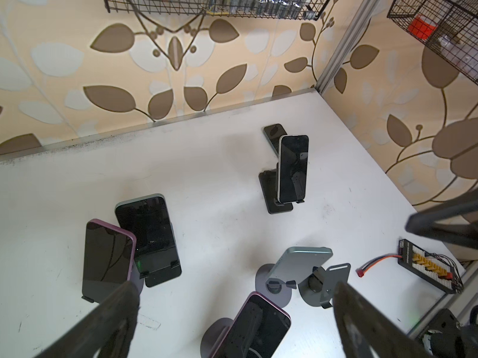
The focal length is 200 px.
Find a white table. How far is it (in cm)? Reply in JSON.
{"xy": [198, 173], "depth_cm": 53.1}
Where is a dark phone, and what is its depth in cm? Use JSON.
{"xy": [273, 131], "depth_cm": 64.2}
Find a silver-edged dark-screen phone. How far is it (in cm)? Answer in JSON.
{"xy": [291, 167], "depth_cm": 45.0}
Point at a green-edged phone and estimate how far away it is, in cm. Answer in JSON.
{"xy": [149, 235], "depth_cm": 32.8}
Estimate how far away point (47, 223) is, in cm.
41.2
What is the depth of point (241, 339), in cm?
29.3
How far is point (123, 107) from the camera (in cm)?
52.5
